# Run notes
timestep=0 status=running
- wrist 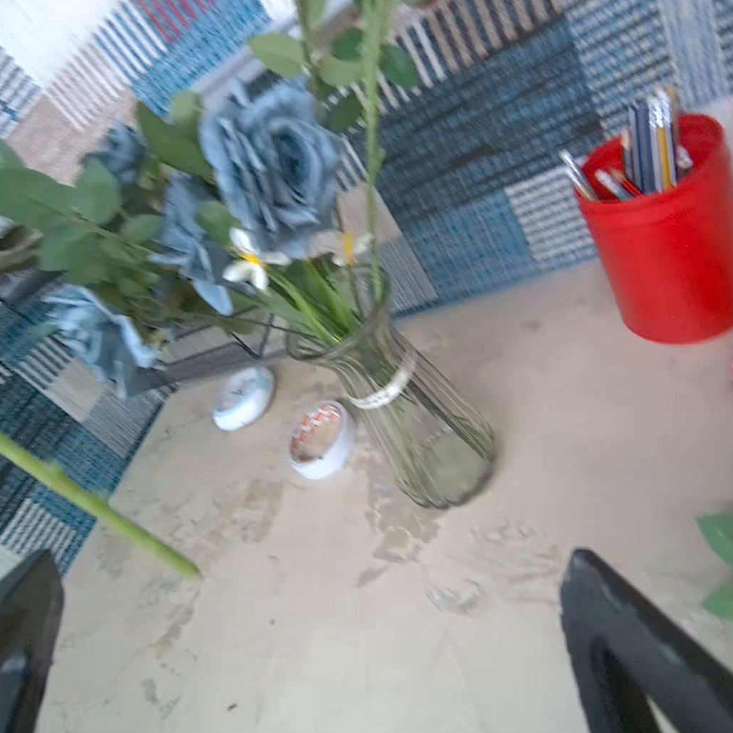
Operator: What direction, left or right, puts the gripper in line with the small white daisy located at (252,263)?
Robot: left
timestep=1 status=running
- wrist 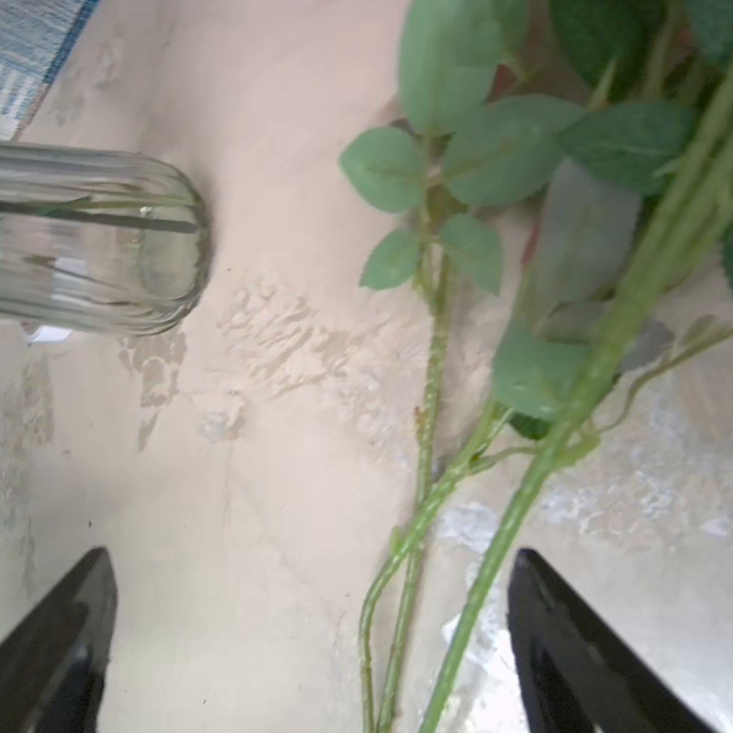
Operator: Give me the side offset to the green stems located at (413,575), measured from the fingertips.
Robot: 3.4 cm to the right
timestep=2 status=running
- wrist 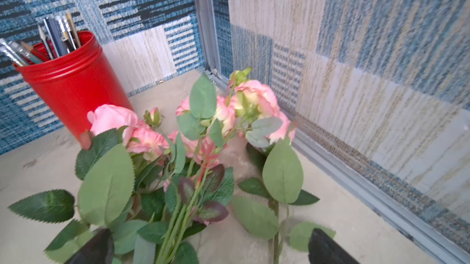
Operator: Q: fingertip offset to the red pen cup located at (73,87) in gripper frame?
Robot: 20.0 cm to the left, 2.1 cm up, 20.0 cm forward
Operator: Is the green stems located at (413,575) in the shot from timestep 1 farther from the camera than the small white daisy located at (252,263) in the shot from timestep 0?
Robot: no
